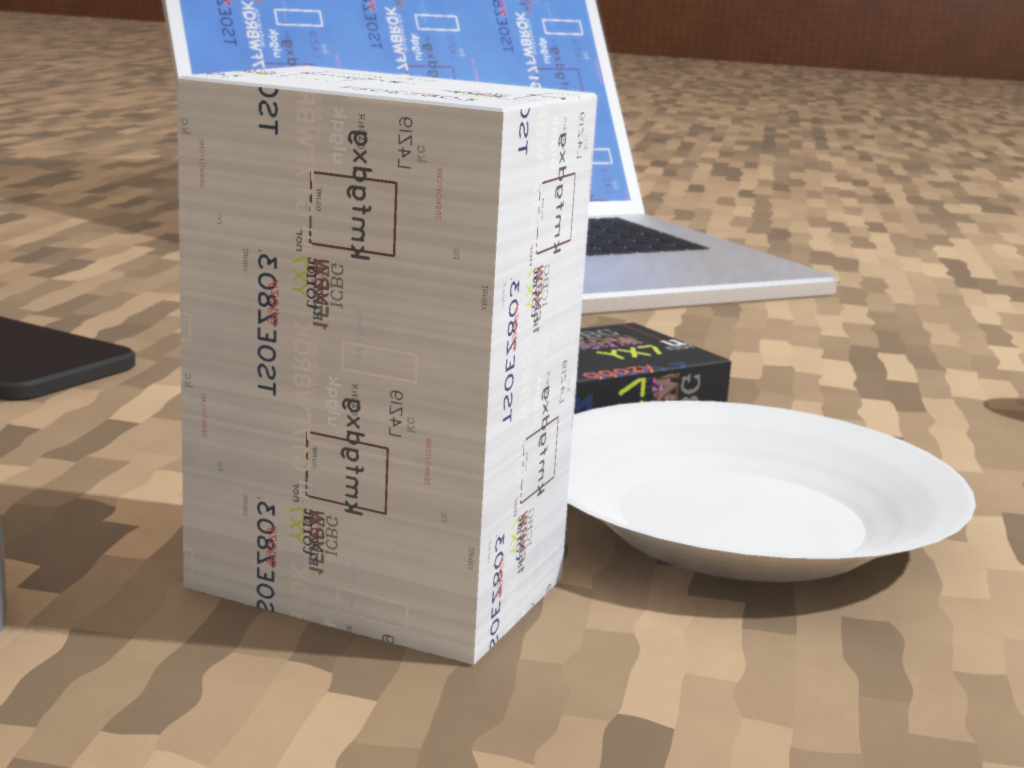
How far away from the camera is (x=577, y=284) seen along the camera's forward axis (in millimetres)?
399

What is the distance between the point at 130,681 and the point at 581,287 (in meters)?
0.164

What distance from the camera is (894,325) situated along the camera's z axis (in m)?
0.780

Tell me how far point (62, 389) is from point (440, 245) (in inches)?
11.51

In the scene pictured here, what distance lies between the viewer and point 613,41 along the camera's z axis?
3.167 m

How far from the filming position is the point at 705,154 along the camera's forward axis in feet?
4.844

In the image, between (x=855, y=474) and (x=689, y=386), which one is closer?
(x=855, y=474)

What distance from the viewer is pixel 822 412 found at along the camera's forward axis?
61.4 cm

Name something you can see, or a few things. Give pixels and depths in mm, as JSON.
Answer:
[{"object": "plate", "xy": [759, 488], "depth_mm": 507}]

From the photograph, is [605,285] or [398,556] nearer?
[398,556]

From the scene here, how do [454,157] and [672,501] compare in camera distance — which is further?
[672,501]

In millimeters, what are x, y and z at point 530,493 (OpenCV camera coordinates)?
(5, 31, 392)

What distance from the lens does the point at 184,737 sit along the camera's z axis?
1.093ft

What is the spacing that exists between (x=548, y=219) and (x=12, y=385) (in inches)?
11.43

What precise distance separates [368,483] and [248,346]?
50 mm

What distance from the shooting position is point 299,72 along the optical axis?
1.304 ft

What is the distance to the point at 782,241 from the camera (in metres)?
1.011

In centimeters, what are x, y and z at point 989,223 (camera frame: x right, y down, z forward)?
(39.3, -13.2, 114.3)
